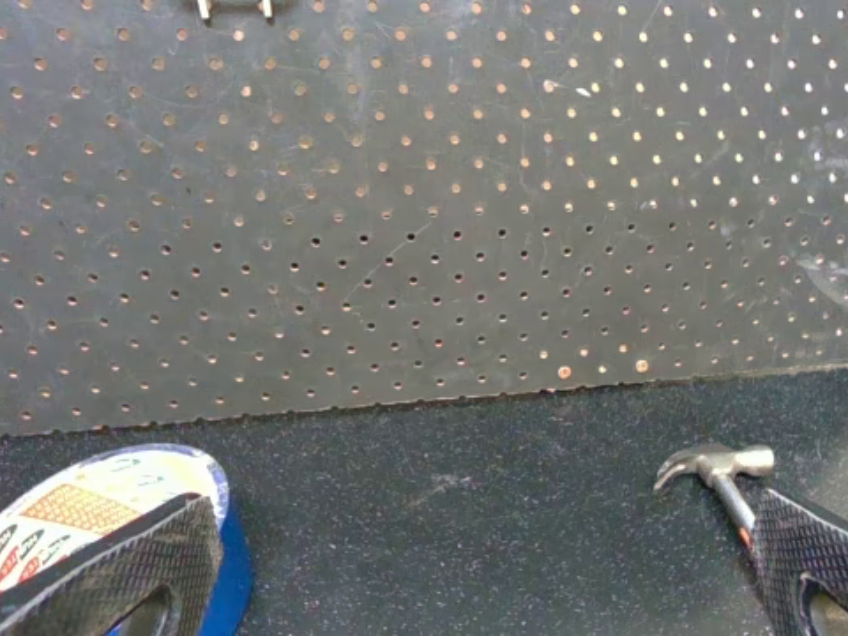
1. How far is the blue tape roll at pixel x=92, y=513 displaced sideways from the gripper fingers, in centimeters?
16.3 cm to the left
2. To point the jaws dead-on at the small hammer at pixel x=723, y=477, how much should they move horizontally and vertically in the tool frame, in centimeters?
11.7 cm to the right and 13.4 cm down
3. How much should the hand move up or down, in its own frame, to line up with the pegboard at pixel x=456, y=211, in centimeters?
2.3 cm down
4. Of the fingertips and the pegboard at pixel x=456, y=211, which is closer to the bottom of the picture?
the fingertips
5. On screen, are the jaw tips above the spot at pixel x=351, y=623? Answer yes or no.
yes
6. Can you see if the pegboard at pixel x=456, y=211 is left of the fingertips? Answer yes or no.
yes
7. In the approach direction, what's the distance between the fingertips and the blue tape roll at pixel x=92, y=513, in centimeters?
9.4 cm
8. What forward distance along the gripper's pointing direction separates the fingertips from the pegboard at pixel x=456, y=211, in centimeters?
23.5 cm
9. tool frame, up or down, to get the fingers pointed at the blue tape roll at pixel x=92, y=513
down
